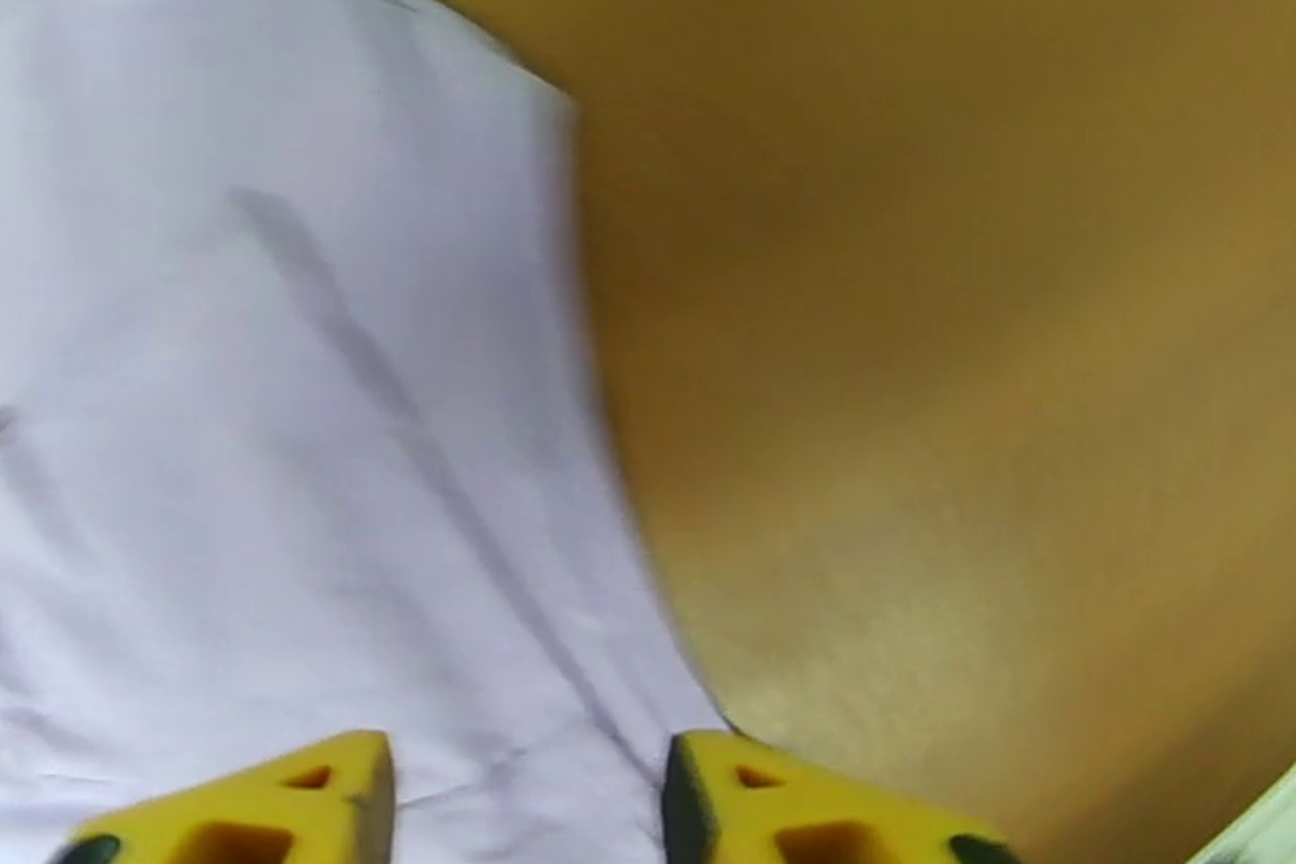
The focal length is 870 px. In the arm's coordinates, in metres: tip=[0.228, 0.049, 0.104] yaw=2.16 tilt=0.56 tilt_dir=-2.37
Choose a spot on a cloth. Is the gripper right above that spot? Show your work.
Cloth: pixel (182, 440)
Going straight down, the gripper lands at: (620, 570)
Gap right in the picture: about -0.107 m
Gap up in the picture: about 0.027 m
Picture right, in the arm's axes = (cos(yaw), sin(yaw)) = (cos(2.16), sin(2.16)) = (-0.556, 0.831)
Picture up, in the arm's axes = (-sin(yaw), cos(yaw)) = (-0.831, -0.556)
Move = gap right * picture right + gap up * picture up = -0.107 * (-0.556, 0.831) + 0.027 * (-0.831, -0.556) = (0.037, -0.104) m
New position = tip + move = (0.228, 0.049) + (0.037, -0.104) = (0.265, -0.055) m
Distance to move = sqrt(0.037^2 + (-0.104)^2) = 0.110 m
Lined up (within 0.02 m)? 0.110 >= 0.02, so no
